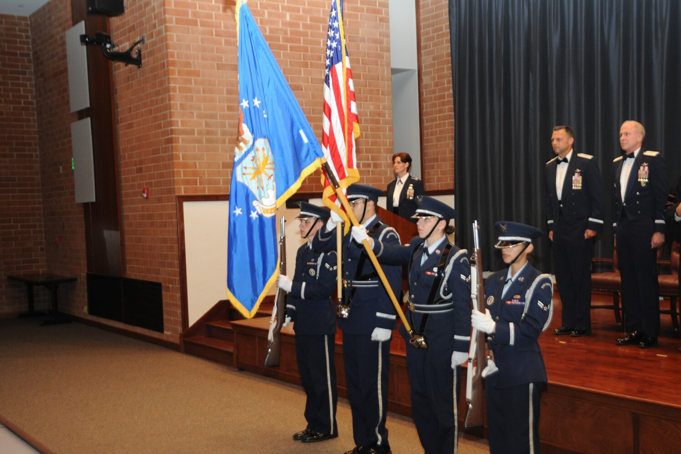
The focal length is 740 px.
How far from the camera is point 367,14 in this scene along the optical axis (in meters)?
8.71

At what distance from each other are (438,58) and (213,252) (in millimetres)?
4032

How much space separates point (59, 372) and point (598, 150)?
578 cm

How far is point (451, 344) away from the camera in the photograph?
3692 millimetres

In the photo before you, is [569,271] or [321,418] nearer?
[321,418]

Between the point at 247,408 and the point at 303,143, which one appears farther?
the point at 247,408

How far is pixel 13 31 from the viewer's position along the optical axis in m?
11.2

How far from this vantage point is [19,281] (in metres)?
11.1

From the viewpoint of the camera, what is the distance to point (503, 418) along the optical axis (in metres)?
3.36

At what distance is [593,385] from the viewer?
398 centimetres

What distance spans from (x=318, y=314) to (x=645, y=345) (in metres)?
2.31

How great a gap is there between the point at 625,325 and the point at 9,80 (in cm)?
945

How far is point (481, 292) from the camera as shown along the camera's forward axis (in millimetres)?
3458

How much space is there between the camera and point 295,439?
15.7 ft

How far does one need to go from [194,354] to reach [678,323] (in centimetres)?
466

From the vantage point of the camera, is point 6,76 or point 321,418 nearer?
point 321,418

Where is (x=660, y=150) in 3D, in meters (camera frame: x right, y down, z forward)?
(3.04, -0.73, 6.92)

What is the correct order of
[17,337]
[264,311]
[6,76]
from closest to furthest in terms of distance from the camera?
[264,311]
[17,337]
[6,76]

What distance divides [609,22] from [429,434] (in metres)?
5.31

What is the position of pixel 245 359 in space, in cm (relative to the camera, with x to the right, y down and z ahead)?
(-88, 123, 690)

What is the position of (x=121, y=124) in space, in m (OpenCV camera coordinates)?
(-2.54, -1.19, 8.75)

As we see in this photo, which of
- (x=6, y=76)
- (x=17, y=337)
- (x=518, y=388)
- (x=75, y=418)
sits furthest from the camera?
(x=6, y=76)

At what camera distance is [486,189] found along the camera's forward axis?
29.3ft
